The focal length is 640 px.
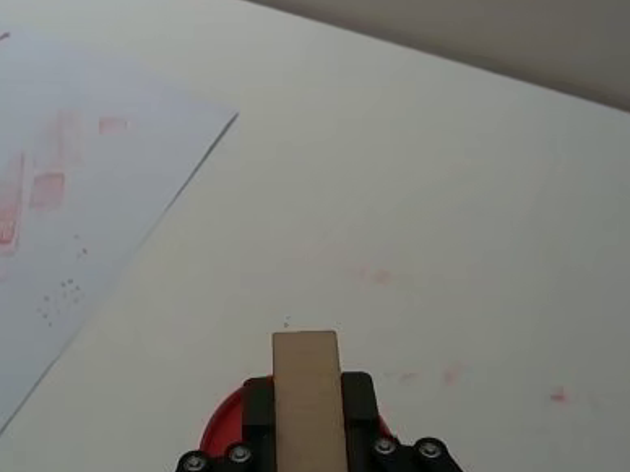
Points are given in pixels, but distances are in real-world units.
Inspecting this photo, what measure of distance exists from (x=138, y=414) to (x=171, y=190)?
0.102m

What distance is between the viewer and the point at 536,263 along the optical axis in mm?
298

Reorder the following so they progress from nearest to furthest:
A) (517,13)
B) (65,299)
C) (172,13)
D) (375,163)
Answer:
1. (65,299)
2. (375,163)
3. (172,13)
4. (517,13)

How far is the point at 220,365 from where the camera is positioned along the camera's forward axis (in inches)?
9.50

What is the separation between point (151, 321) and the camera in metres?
0.246

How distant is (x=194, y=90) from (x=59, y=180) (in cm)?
8.7

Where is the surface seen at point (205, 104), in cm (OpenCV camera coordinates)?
(-5.5, -6.6, 31.9)

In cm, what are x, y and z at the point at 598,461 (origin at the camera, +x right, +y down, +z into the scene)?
(11.0, 8.8, 25.0)

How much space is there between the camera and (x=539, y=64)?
419 millimetres

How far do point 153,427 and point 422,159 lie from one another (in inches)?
7.28

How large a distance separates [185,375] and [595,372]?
0.170 m

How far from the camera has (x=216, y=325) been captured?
25.0 centimetres

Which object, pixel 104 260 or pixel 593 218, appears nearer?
pixel 104 260

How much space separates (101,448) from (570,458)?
175mm

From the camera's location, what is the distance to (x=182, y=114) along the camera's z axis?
1.025 feet

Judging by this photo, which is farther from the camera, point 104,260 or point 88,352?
point 104,260

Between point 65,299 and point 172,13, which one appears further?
point 172,13

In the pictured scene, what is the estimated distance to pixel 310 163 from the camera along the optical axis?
0.309m

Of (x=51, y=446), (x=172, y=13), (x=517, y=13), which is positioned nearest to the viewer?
(x=51, y=446)

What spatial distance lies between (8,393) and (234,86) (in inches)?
7.34

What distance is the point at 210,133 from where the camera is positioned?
12.12 inches

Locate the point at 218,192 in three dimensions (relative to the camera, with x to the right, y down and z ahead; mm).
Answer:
(-44, -20, 287)

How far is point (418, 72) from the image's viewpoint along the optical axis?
37.1 cm
